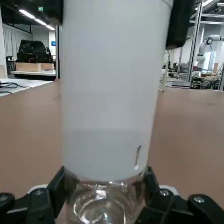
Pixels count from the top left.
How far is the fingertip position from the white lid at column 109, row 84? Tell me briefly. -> Estimated at 0.087 m.
